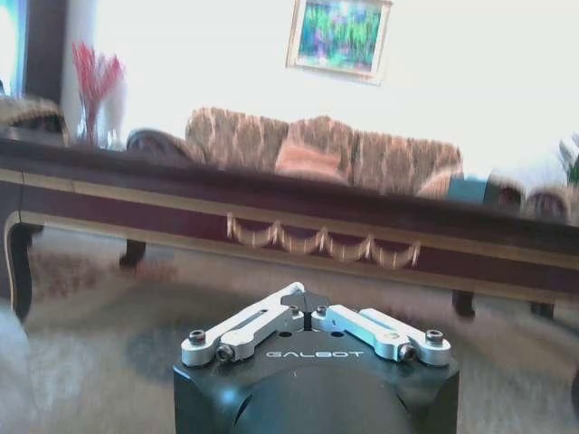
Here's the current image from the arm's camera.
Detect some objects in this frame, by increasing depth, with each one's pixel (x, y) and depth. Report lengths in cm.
teal box: [471, 190], 113.5 cm
pink cushion: [298, 161], 249.6 cm
patterned brown sofa: [383, 164], 254.9 cm
glass vase: [87, 134], 272.6 cm
red dried flower: [98, 74], 274.7 cm
framed painting: [336, 36], 278.2 cm

